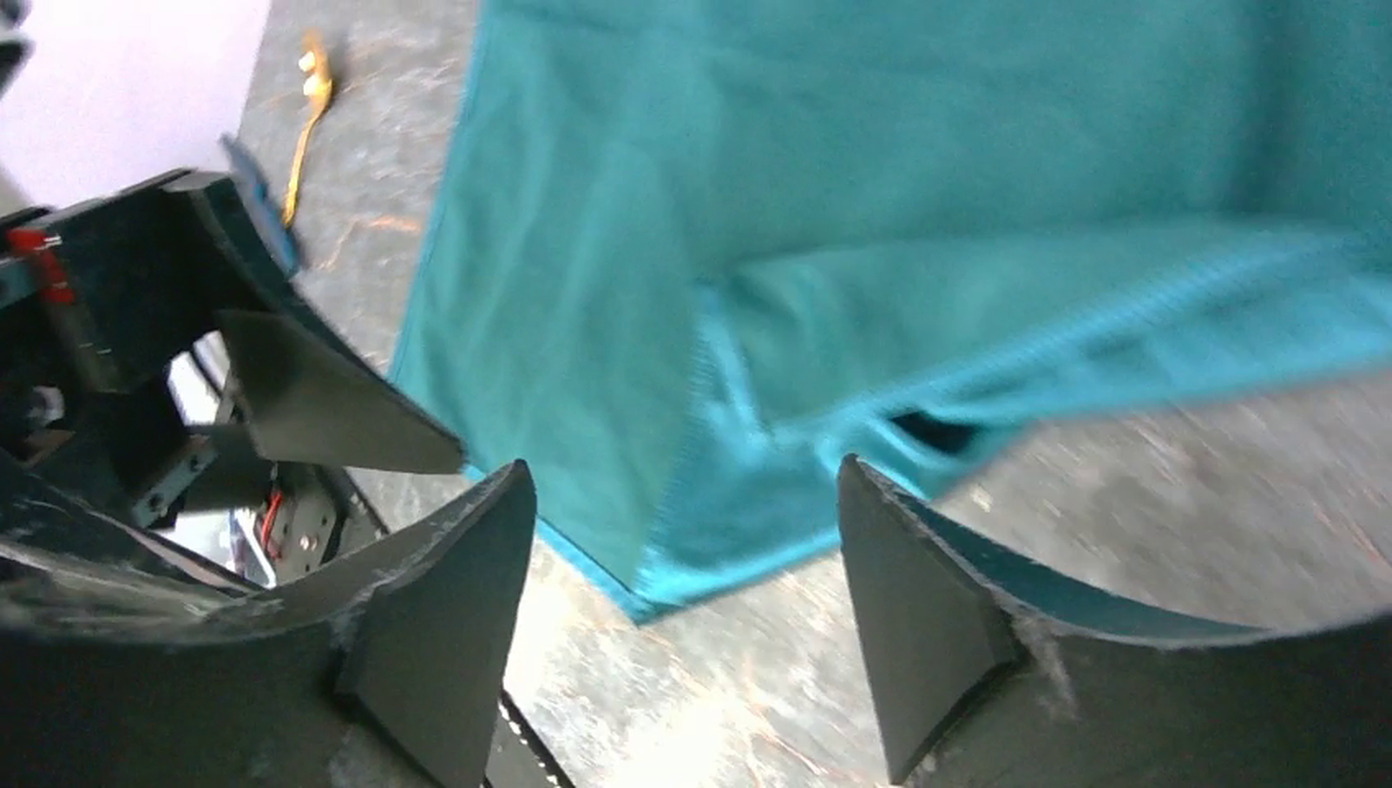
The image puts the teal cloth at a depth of 29.9 centimetres.
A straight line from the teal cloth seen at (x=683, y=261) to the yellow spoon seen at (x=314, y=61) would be 35.3 centimetres long.
